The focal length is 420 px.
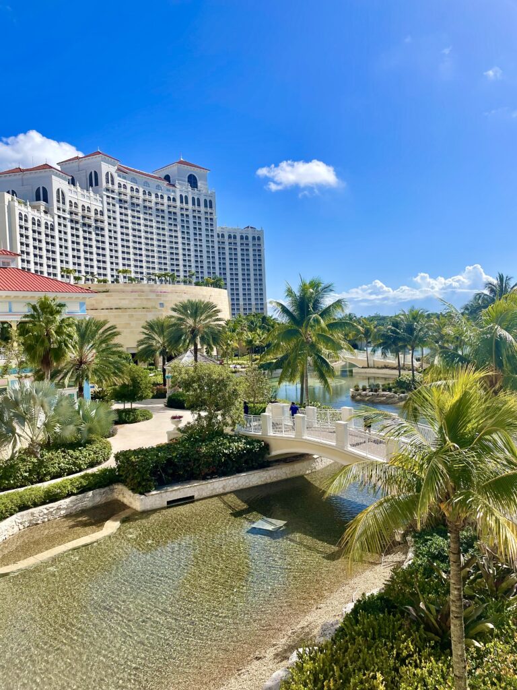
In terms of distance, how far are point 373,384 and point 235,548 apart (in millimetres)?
38134

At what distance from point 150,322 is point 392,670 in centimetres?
3729

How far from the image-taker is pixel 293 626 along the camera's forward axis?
27.6 feet

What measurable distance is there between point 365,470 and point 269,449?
41.4 feet

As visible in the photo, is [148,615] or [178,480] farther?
[178,480]

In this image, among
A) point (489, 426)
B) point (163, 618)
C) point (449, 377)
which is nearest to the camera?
point (489, 426)

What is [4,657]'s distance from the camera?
7891 mm

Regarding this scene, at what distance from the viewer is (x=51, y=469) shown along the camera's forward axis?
1527cm

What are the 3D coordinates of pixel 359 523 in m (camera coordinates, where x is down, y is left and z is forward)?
(2.05, -1.17, 4.88)

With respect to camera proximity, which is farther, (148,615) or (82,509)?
(82,509)

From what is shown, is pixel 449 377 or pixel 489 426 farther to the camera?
pixel 449 377

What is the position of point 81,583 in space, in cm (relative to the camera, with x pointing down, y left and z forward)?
(575, 427, 1023)

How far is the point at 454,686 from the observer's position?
5.10 meters

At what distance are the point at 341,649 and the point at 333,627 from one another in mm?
1421

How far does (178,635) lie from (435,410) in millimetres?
6932

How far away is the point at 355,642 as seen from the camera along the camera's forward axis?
6363 millimetres

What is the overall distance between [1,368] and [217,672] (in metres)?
18.1

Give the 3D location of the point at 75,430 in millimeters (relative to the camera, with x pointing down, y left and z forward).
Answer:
(3335, 7184, 16578)

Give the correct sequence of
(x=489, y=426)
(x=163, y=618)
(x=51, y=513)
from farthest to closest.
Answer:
(x=51, y=513)
(x=163, y=618)
(x=489, y=426)

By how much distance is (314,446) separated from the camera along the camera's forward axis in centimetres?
1584

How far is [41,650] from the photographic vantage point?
316 inches

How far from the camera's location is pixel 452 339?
1526cm

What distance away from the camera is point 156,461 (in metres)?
15.6
